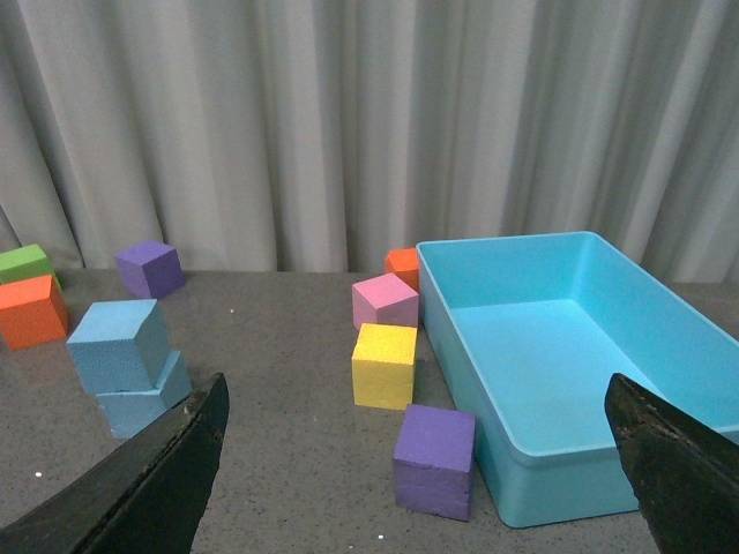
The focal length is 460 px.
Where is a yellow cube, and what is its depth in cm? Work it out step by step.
Pixel: (383, 358)
Endpoints: (380, 407), (386, 325)
Apparent span = √((386 − 380)² + (407 − 325)²) = 82 px
Physical span ≈ 8.2 cm
Depth = focal length × physical span ÷ apparent span = 460 × 8.2 ÷ 82 = 46.0 cm
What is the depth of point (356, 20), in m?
0.576
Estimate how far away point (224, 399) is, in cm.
9.9
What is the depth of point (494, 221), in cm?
67.0
